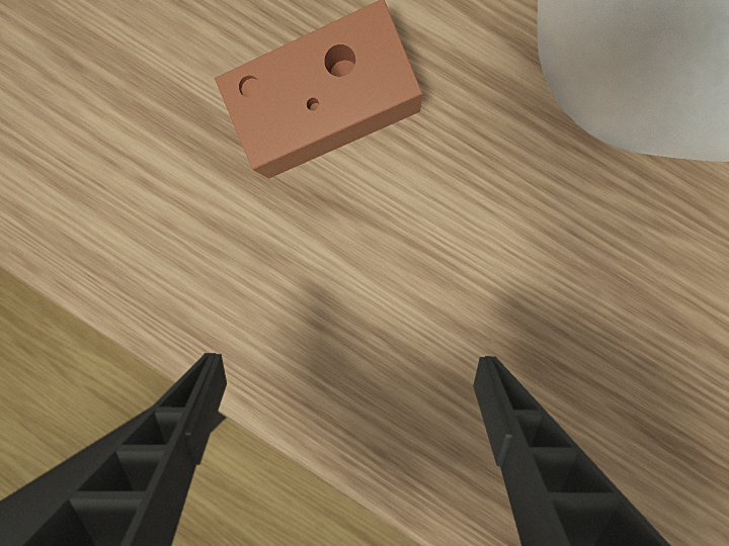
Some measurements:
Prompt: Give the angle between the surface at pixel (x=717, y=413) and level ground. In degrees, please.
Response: 0 deg.

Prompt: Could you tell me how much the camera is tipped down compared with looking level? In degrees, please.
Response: 84 deg.

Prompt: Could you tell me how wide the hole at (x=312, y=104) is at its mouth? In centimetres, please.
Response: 0.6 centimeters.

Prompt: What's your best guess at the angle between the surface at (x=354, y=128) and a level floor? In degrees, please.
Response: 89 deg.

